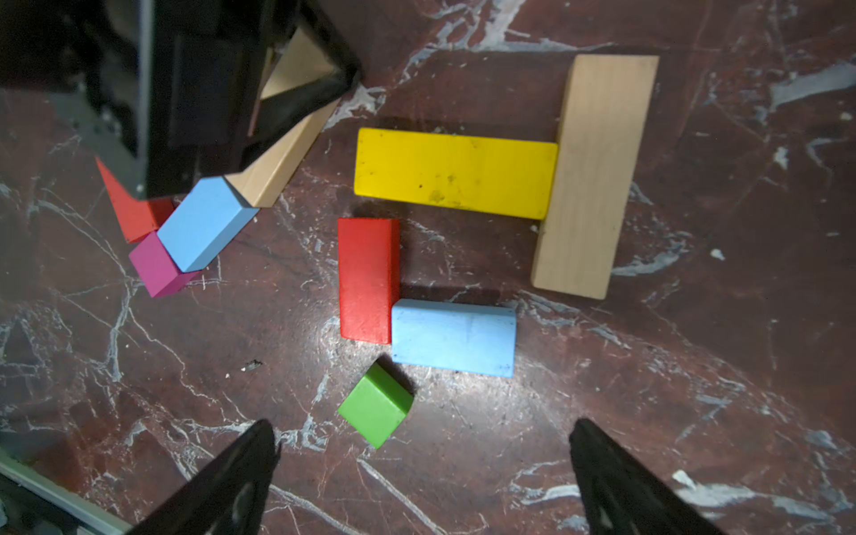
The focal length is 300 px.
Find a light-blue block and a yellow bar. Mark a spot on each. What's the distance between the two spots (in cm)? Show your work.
Light-blue block: at (456, 337), depth: about 14.6 cm
Yellow bar: at (488, 175), depth: about 13.3 cm
Difference in the image plane: about 7.1 cm
Depth difference = 14.6 - 13.3 = 1.3 cm
Straight-line distance = sqrt(difference in the image plane^2 + depth difference^2) = sqrt(7.1^2 + 1.3^2) = 7.2 cm
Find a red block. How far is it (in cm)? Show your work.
Location: (370, 285)
Edge pixels: (368, 219), (368, 341)
Size in pixels = 341 - 219 = 122 px
Real size: about 5.9 cm
Depth = focal length * real size / size in pixels = 300 * 5.9 / 122 = 14.5 cm
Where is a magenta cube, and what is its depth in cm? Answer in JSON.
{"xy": [162, 275], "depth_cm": 18.6}
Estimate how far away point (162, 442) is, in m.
0.23
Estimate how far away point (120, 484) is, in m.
0.25
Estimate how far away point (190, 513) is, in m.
0.06
